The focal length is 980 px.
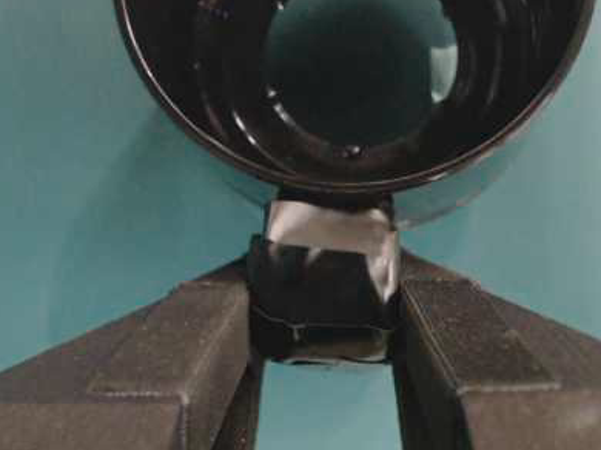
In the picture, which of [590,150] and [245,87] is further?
[590,150]

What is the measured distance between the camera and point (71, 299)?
208 millimetres

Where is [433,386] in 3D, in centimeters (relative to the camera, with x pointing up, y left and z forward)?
(-1.8, -1.5, 11.0)

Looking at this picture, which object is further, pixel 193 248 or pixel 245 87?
pixel 193 248

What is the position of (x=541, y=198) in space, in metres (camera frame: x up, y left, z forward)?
(0.006, -0.051, 0.206)

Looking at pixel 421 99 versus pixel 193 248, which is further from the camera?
pixel 193 248

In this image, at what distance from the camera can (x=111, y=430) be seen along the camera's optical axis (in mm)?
86

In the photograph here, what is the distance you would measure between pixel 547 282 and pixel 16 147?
0.117 m

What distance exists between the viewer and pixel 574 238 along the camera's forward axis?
0.670ft

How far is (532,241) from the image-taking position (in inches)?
8.06

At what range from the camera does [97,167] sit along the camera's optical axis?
0.212m

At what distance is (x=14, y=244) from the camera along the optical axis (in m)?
0.211

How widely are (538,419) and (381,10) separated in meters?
0.107

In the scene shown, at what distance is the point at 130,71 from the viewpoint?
21.6 cm

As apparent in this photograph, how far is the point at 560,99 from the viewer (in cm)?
20.9

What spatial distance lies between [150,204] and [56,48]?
1.62 inches

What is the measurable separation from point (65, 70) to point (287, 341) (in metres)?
0.112

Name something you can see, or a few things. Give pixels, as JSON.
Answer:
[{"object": "cup holder", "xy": [179, 33]}]
